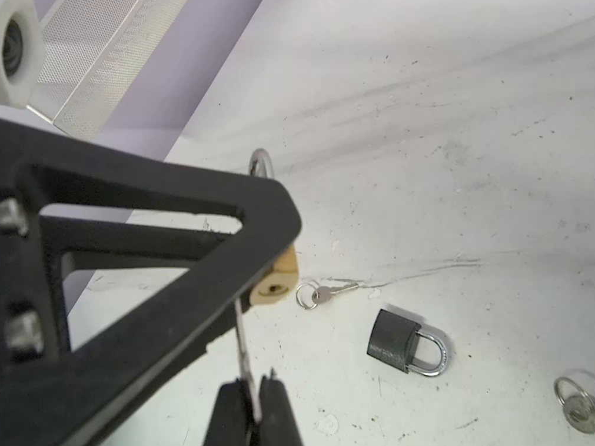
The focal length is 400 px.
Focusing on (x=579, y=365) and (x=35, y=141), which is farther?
(x=579, y=365)

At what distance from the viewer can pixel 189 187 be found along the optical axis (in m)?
0.091

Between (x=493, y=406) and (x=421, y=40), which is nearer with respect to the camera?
(x=493, y=406)

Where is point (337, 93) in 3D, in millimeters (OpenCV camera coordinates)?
(42, -137, 439)

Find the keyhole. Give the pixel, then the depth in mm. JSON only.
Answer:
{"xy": [274, 288], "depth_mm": 110}

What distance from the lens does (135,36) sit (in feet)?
1.341

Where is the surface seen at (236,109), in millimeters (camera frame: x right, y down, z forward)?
(-87, -150, 534)

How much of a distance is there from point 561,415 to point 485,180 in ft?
0.472

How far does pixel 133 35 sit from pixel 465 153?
1.160 ft

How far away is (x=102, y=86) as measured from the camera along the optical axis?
40.2cm

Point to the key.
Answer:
[245,347]

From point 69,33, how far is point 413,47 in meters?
0.418

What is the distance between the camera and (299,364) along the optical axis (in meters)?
0.334

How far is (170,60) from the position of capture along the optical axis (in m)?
0.590

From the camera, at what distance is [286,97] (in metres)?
0.487

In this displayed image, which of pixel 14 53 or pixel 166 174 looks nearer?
pixel 166 174

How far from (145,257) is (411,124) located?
313 mm

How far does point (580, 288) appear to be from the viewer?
262 mm

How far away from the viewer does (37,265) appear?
0.073m
